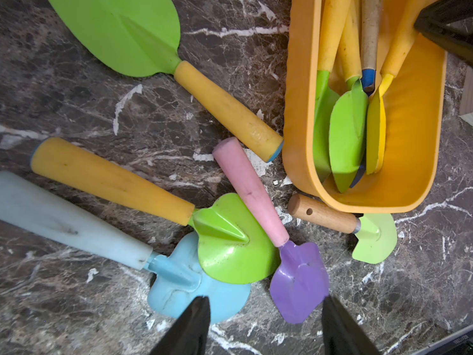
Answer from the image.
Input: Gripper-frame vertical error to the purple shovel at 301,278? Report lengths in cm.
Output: Shift 8.4 centimetres down.
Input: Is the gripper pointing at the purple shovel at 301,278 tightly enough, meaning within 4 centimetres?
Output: No
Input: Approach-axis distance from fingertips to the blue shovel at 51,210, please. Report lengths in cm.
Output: It's 5.3 centimetres.
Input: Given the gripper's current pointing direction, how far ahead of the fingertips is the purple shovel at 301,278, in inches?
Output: Still 3.5 inches.
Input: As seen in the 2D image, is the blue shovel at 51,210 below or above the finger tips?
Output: In the 2D image, the blue shovel at 51,210 is above the finger tips.
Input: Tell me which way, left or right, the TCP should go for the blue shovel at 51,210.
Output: My answer: left.
